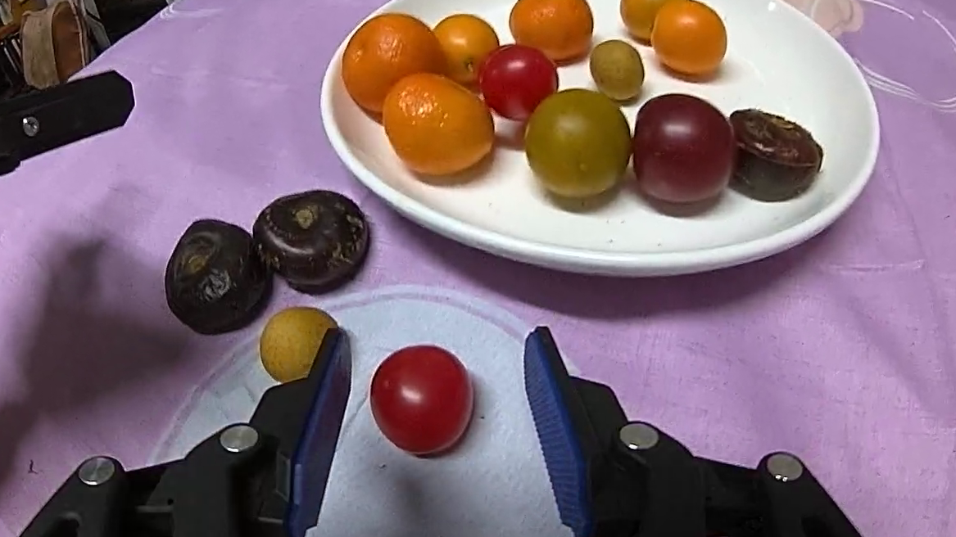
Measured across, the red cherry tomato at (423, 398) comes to 3 centimeters.
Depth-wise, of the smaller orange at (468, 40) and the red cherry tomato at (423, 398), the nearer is the red cherry tomato.
